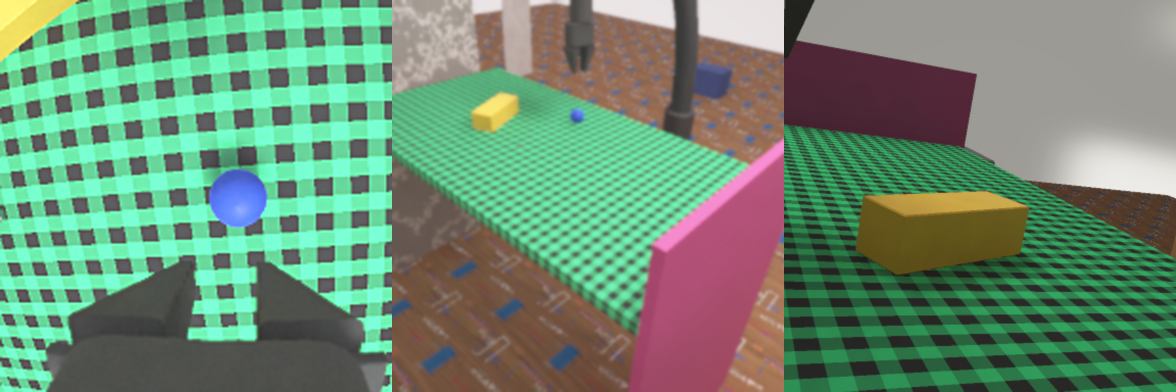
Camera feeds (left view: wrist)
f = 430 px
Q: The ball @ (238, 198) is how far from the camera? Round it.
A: I'd say 11 inches.
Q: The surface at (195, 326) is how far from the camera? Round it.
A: I'd say 14 inches.
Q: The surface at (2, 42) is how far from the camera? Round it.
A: I'd say 11 inches.
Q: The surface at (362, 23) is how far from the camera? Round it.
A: I'd say 10 inches.
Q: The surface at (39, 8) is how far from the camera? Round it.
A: I'd say 10 inches.
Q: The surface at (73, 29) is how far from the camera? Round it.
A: I'd say 12 inches.
